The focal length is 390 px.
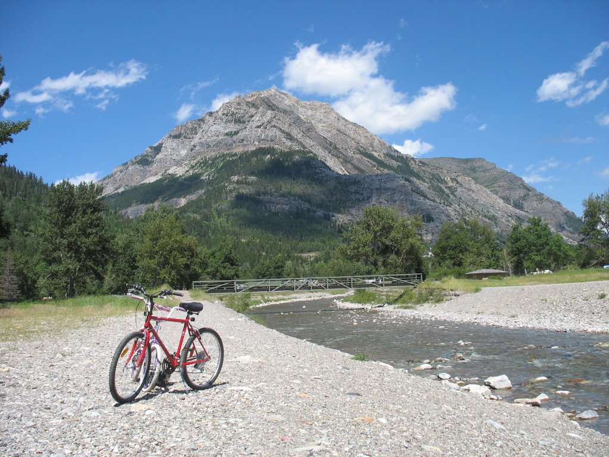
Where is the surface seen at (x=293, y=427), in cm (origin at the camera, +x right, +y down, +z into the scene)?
(-15, 274, 541)

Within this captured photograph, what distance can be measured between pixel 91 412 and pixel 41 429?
0.75 meters

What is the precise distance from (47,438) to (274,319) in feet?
95.7

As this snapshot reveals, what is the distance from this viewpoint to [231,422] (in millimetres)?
5496

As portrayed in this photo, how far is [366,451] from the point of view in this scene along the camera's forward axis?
4742 millimetres

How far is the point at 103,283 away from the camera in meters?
76.6

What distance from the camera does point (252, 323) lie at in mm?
25547

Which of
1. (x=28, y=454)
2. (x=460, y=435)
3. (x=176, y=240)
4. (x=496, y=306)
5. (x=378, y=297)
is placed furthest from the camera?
(x=176, y=240)

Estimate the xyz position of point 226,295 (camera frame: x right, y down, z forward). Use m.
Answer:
(-10.60, 9.14, 53.59)

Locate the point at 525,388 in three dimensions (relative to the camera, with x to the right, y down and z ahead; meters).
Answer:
(5.76, 4.18, 10.23)

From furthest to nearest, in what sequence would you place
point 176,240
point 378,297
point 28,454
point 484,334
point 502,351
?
point 176,240 > point 378,297 > point 484,334 > point 502,351 > point 28,454

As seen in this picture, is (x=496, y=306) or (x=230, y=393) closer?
(x=230, y=393)

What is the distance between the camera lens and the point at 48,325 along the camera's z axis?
16.4 meters

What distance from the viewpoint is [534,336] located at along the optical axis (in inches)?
752

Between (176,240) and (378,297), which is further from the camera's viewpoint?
(176,240)

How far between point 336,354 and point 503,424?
7.40 meters

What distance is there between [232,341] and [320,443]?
10016 mm

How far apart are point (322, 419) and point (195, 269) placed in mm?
73917

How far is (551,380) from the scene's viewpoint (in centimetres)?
1104

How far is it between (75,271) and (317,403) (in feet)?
146

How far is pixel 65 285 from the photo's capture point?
45000mm

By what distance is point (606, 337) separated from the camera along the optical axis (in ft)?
58.1

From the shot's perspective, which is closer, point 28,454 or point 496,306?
point 28,454
